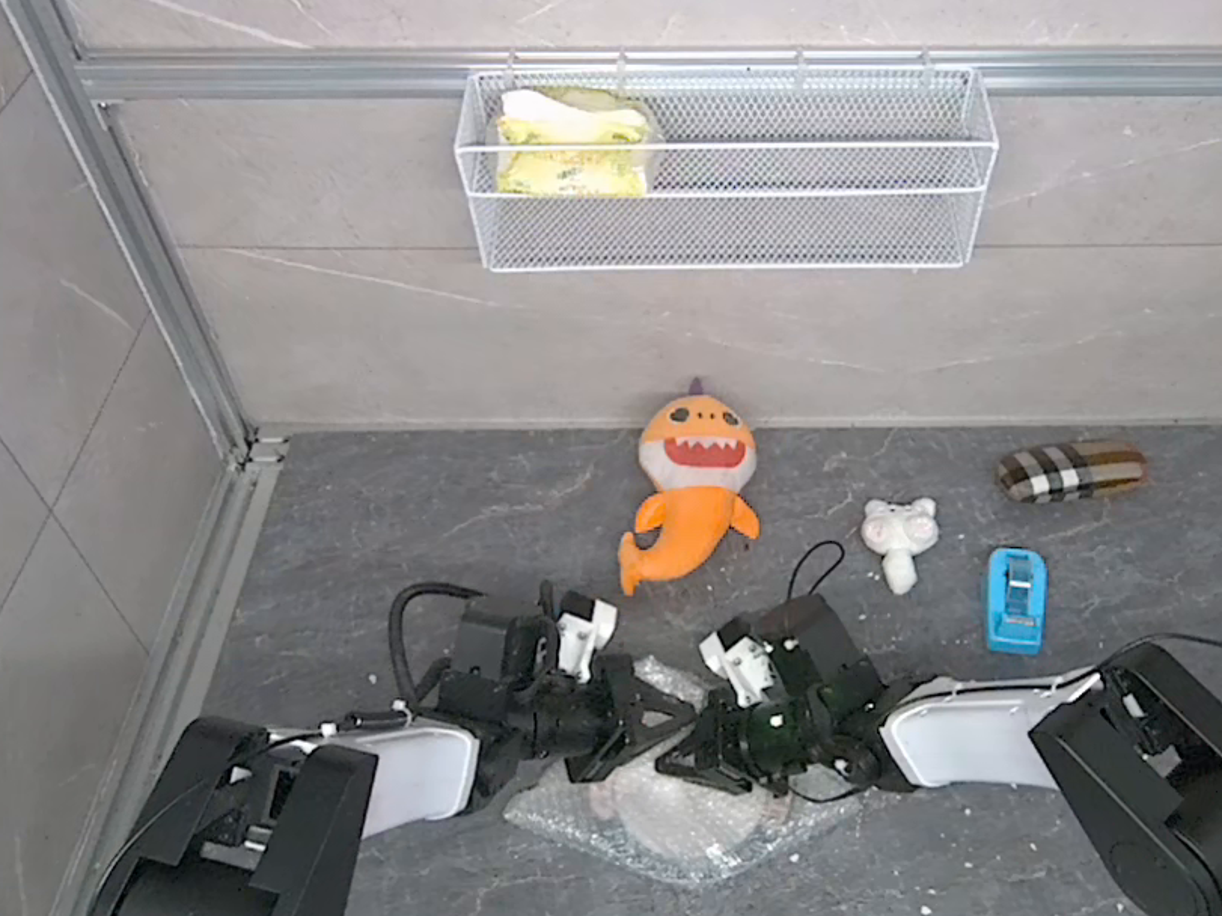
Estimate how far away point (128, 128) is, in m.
0.99
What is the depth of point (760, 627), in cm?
84.4
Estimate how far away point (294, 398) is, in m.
1.22
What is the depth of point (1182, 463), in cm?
120.8
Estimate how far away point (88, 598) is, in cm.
100.6
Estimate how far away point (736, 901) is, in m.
0.89
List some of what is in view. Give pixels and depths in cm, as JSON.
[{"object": "small white figurine", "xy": [900, 534], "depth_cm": 109.3}, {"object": "plaid brown pouch", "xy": [1069, 470], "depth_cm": 114.4}, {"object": "blue toy car", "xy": [1020, 594], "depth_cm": 104.5}, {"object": "orange shark plush toy", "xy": [696, 448], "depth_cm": 110.0}, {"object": "yellow white cloth in basket", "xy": [558, 142], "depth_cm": 88.8}, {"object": "white wire mesh basket", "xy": [562, 172], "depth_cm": 88.2}]
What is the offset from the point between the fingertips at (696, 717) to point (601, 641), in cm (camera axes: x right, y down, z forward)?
-7.9, -6.4, -0.3
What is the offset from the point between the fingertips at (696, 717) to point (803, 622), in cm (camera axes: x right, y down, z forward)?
8.0, -8.8, -10.0
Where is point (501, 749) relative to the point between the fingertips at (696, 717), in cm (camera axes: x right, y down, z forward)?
-13.0, -1.0, -17.5
